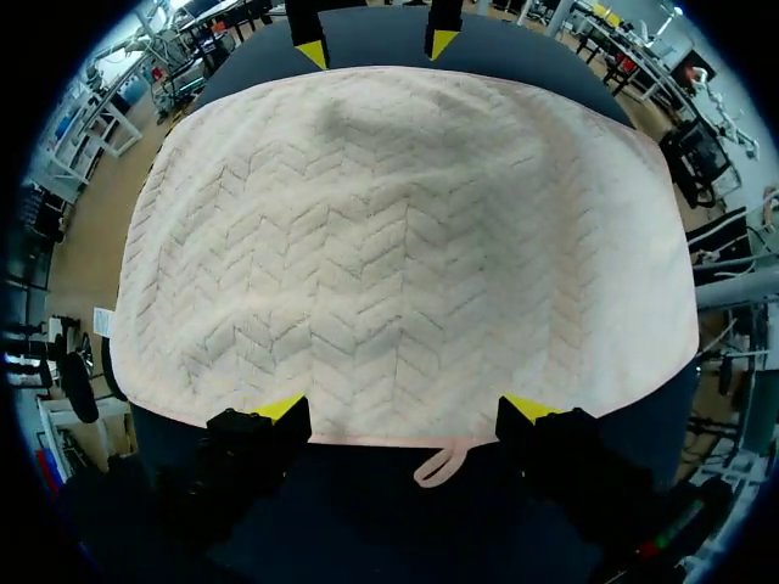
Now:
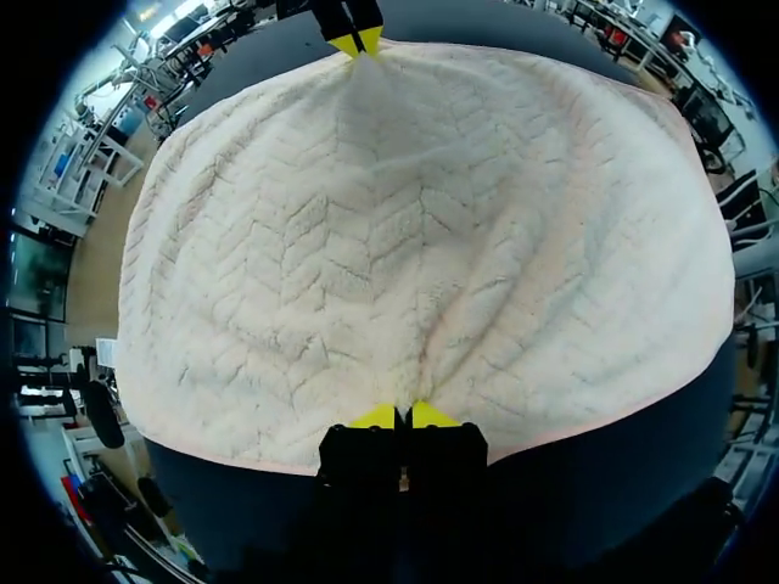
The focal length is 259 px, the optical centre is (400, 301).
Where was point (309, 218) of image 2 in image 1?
[312, 221]
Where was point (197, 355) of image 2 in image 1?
[199, 331]
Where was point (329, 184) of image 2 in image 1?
[331, 194]
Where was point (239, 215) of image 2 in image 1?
[248, 210]
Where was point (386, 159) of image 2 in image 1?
[381, 178]
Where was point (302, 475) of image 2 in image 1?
hidden
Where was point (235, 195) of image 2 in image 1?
[245, 191]
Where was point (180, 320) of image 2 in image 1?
[184, 298]
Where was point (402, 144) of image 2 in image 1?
[396, 165]
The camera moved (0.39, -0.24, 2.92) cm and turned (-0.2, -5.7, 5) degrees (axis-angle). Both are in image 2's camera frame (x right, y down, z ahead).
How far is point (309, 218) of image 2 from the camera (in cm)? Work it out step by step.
Match in image 1: (312, 221)
Lens distortion: too large to triangulate
Depth by eye ~ 12.8 cm
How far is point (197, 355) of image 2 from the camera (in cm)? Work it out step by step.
Match in image 1: (199, 331)
Lens distortion: too large to triangulate
Depth by eye ~ 12.1 cm
